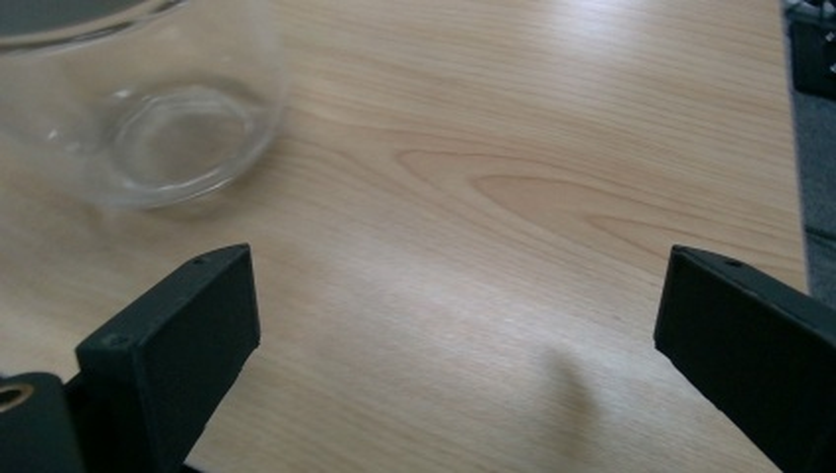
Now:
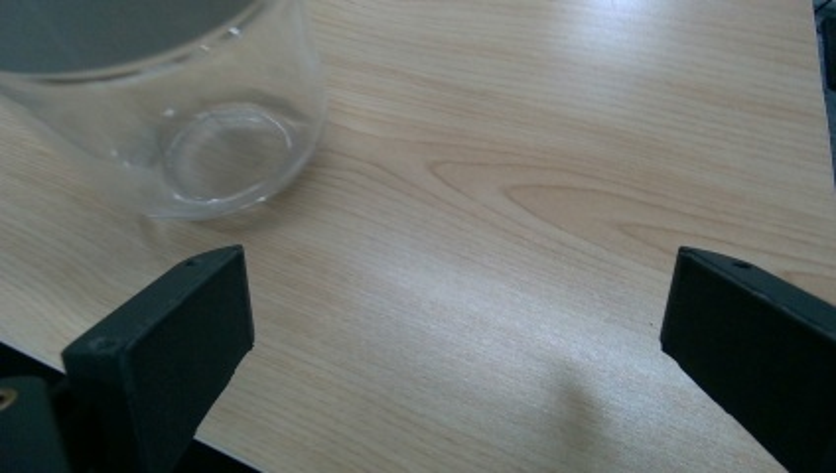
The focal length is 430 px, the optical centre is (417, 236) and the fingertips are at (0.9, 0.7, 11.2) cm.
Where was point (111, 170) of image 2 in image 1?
[53, 154]
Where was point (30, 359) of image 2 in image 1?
out of view
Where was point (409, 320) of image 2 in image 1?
[370, 313]
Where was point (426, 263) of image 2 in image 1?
[390, 254]
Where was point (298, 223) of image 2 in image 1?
[256, 213]
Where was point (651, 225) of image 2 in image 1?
[619, 217]
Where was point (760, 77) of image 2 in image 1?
[727, 71]
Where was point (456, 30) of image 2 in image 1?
[427, 16]
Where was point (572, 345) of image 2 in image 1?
[537, 339]
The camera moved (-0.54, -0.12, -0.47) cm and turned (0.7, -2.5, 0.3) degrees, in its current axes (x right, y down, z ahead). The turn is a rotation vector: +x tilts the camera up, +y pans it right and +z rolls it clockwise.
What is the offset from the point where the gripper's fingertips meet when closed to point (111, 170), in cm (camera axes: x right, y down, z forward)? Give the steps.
In image 1: (53, 154)
Lens distortion: small
Without the rotation = (53, 154) rotated by (-0.7, 2.5, -0.3) degrees = (84, 164)
Shift in x = 84 - 111 = -27 px
Pixels from centre = 84 - 417 = -333 px
Depth = (focal length * move right - pixels from centre * move ahead) / shift = (430 * (-0.54) - (-333) * (-0.47)) / (-27) = (-232.2 - 156.51) / (-27) = -388.71 / (-27) = 14.4 cm
Right of the camera ≈ -10.4 cm
Down from the camera ≈ -2.2 cm
From the fingertips = (right, down, depth) - fingertips = (-10.4, -2.2, 14.4) - (0.9, 0.7, 11.2) = (-11.3, -2.9, 3.2) cm
Would the fingertips close on that exact spot? no
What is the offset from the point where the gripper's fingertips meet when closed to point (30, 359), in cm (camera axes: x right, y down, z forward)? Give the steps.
In image 1: out of view, so can't triangulate
Estimated depth ≈ 12.3 cm
Right of the camera ≈ -11.2 cm
Down from the camera ≈ 3.6 cm
From the fingertips = (right, down, depth) - fingertips = (-11.2, 3.6, 12.3) - (0.9, 0.7, 11.2) = (-12.1, 2.9, 1.1) cm
Would the fingertips close on that exact spot? no
